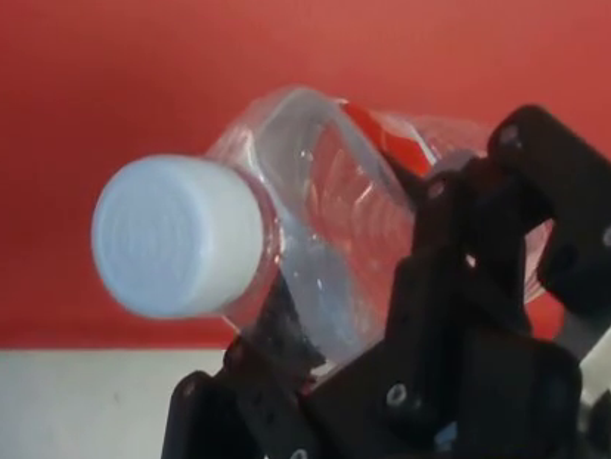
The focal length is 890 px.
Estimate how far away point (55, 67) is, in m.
0.362
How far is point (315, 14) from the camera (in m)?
0.374
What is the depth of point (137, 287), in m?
0.221
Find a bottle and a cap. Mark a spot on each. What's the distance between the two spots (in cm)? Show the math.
Bottle: pixel (197, 256), depth ≈ 21.2 cm
Cap: pixel (177, 233), depth ≈ 21.4 cm
Offset in the image plane ≈ 0.7 cm
Depth offset = 21.4 − 21.2 = 0.2 cm
Distance = √(offset in the image plane² + depth offset²) = √(0.7² + 0.2²) = 0.7 cm
